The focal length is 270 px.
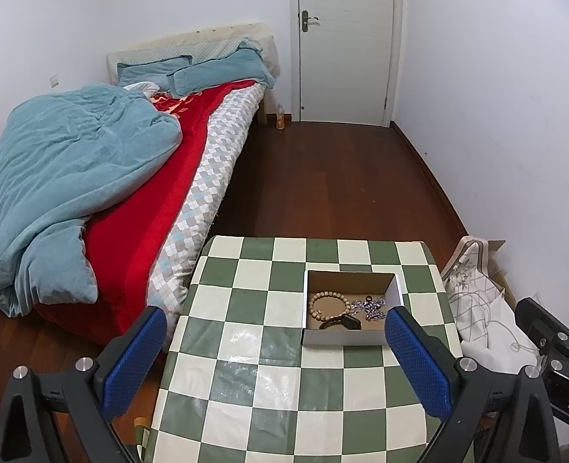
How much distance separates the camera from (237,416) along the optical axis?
356 mm

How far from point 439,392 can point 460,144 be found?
5.138 ft

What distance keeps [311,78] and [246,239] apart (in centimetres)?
195.0

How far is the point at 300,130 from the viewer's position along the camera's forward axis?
218.6 centimetres

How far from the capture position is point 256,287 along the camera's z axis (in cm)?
54.9

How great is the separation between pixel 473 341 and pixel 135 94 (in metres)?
1.633

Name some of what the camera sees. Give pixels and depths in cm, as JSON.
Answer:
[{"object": "checked table", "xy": [255, 374], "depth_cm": 41.4}]

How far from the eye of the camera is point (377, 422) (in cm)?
34.1

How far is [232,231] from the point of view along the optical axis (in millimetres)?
1304

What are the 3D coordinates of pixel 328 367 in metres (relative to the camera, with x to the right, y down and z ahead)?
(0.080, 0.240, 0.423)

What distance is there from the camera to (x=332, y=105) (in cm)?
219.3

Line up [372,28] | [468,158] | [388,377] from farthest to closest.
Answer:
[372,28] → [468,158] → [388,377]

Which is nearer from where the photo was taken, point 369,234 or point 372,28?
point 369,234

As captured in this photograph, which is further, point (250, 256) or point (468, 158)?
point (468, 158)

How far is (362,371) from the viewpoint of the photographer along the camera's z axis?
16.19 inches

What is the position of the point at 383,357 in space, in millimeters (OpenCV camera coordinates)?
(186, 232, 428)

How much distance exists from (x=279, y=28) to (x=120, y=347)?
234.5cm

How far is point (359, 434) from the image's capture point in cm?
32.9
